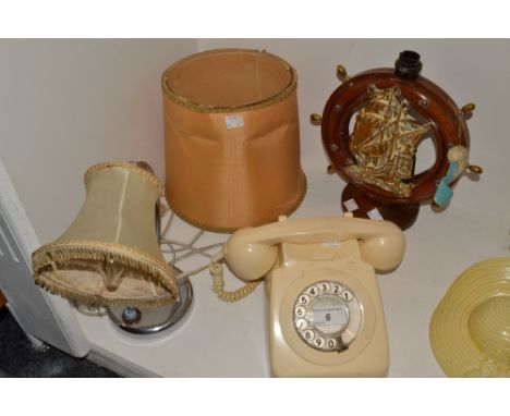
From the image, the width of the cream rotary telephone near (319, 292) is estimated at twenty-three centimetres.
